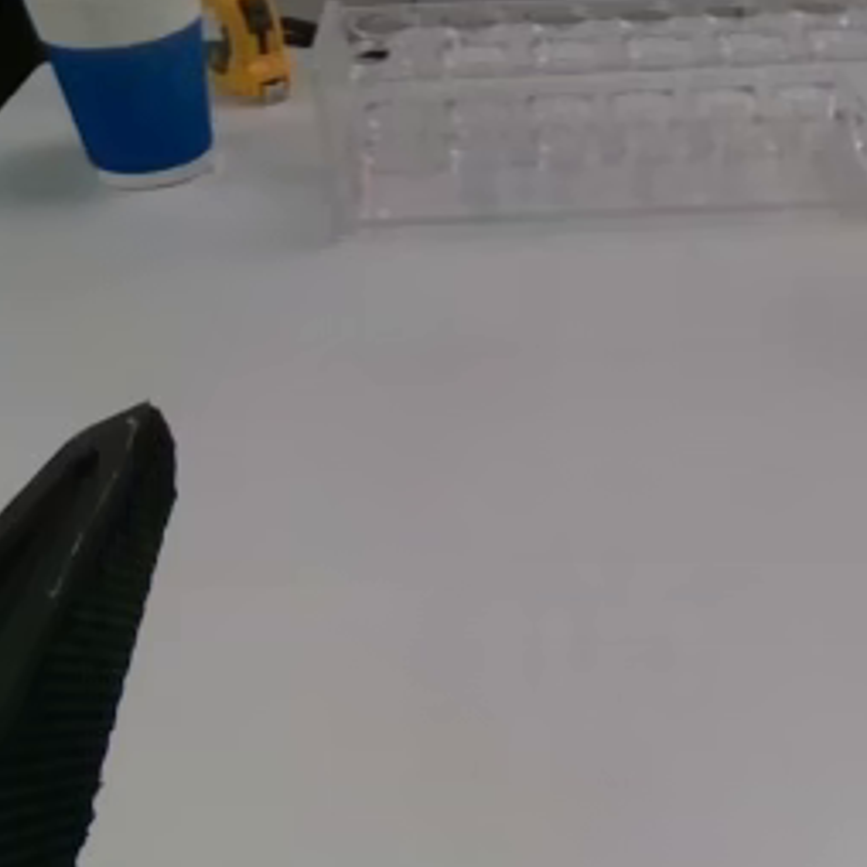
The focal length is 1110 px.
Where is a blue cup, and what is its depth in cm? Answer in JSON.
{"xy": [117, 32], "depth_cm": 46.2}
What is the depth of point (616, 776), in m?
0.26
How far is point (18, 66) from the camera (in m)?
2.66
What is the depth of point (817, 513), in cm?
32.9
